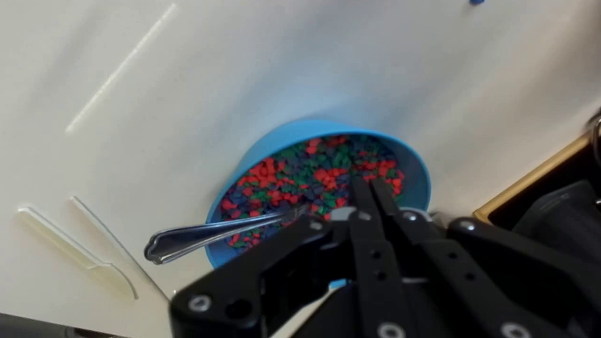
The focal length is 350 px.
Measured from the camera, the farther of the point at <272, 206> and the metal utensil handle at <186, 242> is the point at <272, 206>.
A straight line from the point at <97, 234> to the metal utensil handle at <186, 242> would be 12.8 centimeters long.
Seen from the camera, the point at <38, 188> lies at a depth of 25.7 centimeters.
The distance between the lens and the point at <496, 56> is 28.5 centimeters.
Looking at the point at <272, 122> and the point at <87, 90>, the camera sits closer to the point at <87, 90>.
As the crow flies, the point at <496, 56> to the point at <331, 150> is 16.5 centimeters.
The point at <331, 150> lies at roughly 24.6 centimeters from the camera.
